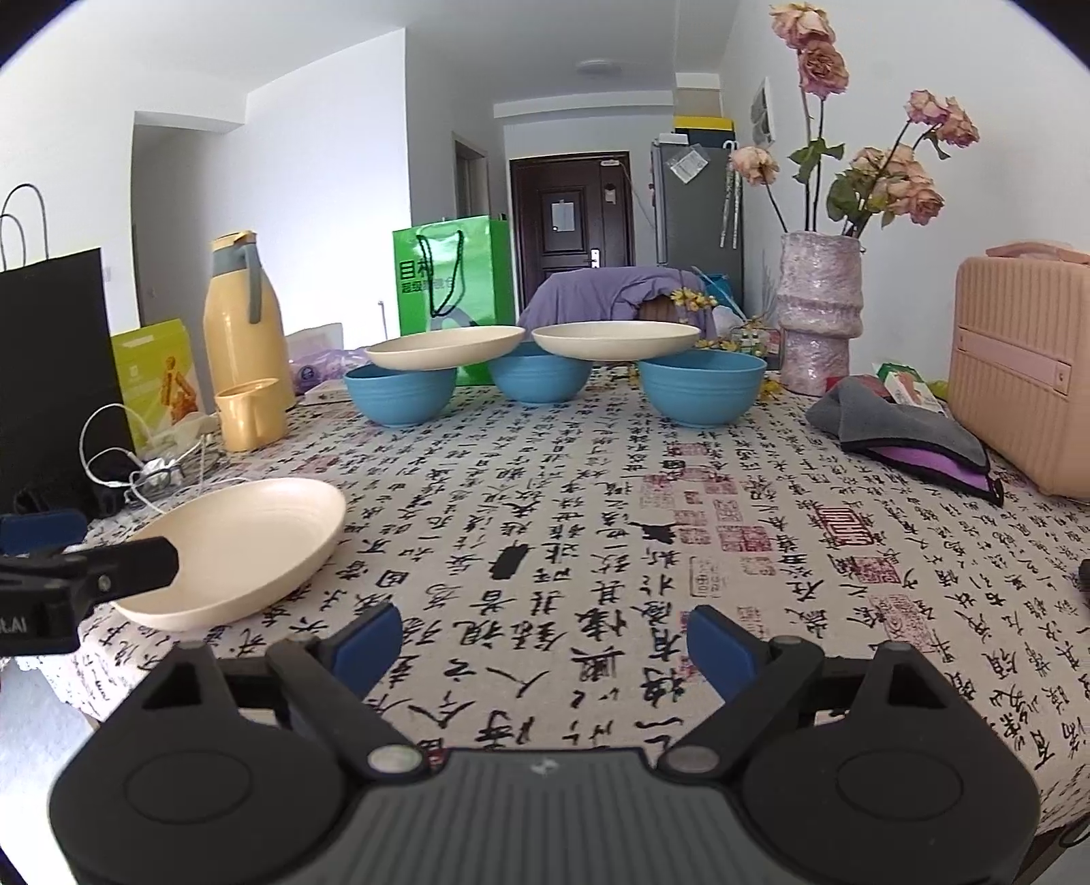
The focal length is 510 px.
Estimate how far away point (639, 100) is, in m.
3.507
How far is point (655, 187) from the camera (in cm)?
272.4
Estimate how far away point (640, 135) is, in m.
3.873
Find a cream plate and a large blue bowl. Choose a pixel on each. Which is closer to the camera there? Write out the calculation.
Cream plate: pixel (460, 348), depth: about 50.1 cm
Large blue bowl: pixel (531, 376), depth: about 59.2 cm
Comparison: 50.1 < 59.2
Closer: cream plate
